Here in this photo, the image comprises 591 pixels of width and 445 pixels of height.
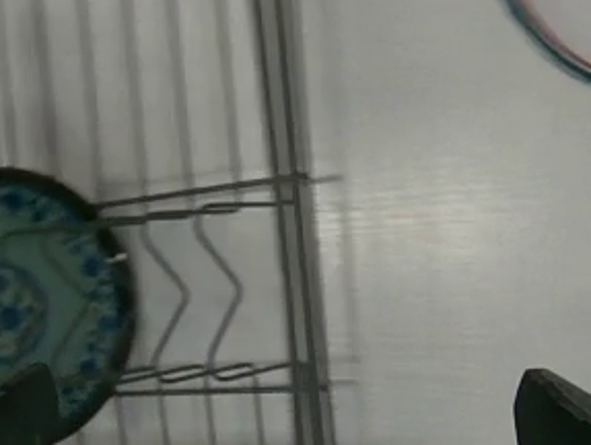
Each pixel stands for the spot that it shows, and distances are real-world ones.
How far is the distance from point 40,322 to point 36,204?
0.064 meters

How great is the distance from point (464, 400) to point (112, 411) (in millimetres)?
215

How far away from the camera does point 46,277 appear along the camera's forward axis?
44.2 centimetres

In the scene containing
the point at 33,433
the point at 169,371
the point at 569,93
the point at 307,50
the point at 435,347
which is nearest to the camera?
the point at 33,433

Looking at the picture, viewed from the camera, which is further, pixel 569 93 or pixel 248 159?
pixel 248 159

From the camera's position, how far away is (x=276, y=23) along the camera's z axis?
0.440 metres

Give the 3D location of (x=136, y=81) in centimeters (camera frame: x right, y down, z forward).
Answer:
(-9.2, -8.1, 47.8)

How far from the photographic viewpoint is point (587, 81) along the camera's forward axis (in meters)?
0.376

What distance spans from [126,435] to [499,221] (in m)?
0.255

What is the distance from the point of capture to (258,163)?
446mm

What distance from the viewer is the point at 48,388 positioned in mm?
147

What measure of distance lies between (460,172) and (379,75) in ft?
0.214

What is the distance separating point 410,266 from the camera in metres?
0.412

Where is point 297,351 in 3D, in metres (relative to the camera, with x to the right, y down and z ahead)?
(0.001, 0.070, 0.438)

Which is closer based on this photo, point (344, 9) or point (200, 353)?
point (344, 9)

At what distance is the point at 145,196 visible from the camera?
1.560 feet

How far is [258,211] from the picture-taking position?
44.7 cm

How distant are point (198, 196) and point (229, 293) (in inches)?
2.27

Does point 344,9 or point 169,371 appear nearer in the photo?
point 344,9

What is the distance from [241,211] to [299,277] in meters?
0.050

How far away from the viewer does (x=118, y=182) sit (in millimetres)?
484

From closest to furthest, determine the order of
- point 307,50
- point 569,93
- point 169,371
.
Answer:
1. point 569,93
2. point 307,50
3. point 169,371

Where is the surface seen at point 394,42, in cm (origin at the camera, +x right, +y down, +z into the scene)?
(5.0, -9.0, 41.5)
